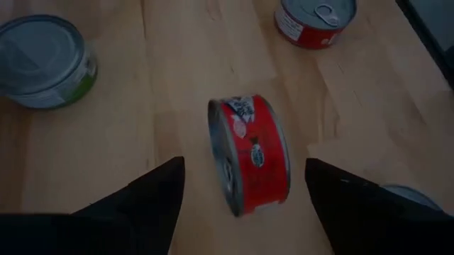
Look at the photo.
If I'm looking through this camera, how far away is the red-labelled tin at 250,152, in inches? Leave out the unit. 5.1
